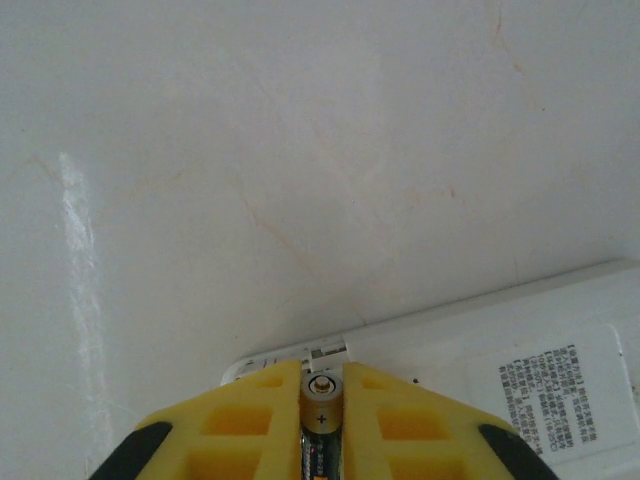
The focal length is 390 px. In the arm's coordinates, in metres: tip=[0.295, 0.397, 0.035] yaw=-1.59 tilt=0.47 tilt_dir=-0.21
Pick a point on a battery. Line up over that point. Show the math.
Battery: pixel (321, 392)
Where the gripper would land: (323, 380)
Offset right in the image ~ -0.003 m
Offset up in the image ~ 0.004 m
Image right, in the arm's axes = (cos(yaw), sin(yaw)) = (cos(-1.59), sin(-1.59)) = (-0.019, -1.000)
Image up, in the arm's axes = (-sin(yaw), cos(yaw)) = (1.000, -0.019)
Move = offset right * image right + offset up * image up = -0.003 * (-0.019, -1.000) + 0.004 * (1.000, -0.019) = (0.004, 0.003) m
New position = tip + move = (0.295, 0.397) + (0.004, 0.003) = (0.299, 0.400) m
Length of the move = sqrt(0.004**2 + 0.003**2) = 0.005 m
Already lined up (within 0.02 m)? 0.005 < 0.02, so yes
